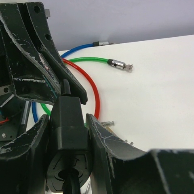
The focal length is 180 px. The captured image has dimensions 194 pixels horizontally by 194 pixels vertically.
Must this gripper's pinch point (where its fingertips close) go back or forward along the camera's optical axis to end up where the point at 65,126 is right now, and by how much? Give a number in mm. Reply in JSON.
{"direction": "back", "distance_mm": 43}

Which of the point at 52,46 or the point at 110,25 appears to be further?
the point at 110,25

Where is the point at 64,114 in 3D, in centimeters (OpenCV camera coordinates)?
(-2.1, 1.2, 11.2)

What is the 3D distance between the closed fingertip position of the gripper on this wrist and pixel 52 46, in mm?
79

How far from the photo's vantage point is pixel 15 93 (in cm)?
18.8

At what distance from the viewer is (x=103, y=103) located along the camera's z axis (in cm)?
50.4

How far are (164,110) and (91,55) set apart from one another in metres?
0.31

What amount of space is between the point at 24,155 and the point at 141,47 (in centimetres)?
65.7

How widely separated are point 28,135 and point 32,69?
0.346 ft

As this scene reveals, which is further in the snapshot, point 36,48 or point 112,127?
point 112,127

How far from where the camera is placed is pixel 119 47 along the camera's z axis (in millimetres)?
666

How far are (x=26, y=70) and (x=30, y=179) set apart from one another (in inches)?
5.50

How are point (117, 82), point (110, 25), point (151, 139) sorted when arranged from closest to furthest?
point (151, 139), point (117, 82), point (110, 25)

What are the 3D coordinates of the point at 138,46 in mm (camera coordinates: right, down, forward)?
(148, -185, 666)

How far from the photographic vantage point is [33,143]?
0.08m

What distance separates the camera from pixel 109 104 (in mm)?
500

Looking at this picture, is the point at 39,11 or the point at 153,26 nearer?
the point at 39,11

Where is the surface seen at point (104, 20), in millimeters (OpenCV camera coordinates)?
(25, -278, 647)

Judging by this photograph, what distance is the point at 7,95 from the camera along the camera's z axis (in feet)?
1.30

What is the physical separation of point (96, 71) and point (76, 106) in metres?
0.48

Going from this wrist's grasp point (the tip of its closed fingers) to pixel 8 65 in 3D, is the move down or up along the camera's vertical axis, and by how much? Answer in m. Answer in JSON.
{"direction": "up", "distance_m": 0.052}

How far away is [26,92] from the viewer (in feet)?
0.62

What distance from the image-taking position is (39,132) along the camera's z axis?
3.80 inches

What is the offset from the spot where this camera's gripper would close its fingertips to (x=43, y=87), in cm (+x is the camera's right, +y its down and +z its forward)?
(-3.2, -2.7, 2.8)

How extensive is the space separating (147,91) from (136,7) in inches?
12.04

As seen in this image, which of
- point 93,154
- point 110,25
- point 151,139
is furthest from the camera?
point 110,25

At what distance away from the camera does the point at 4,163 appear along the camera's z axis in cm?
4.3
